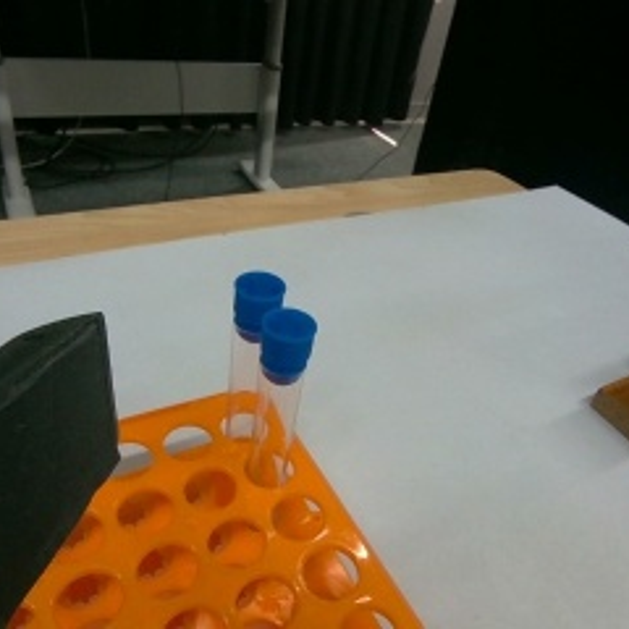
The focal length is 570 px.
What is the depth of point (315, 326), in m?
0.17
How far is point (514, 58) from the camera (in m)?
1.29
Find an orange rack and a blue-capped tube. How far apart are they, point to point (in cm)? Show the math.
Orange rack: pixel (197, 549), depth ≈ 17.9 cm
Blue-capped tube: pixel (289, 328), depth ≈ 16.8 cm
Gap in the image plane ≈ 7.6 cm
Depth gap = 17.9 - 16.8 = 1.1 cm
Total distance = √(gap in the image plane² + depth gap²) = √(7.6² + 1.1²) = 7.7 cm
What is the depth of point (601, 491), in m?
0.29
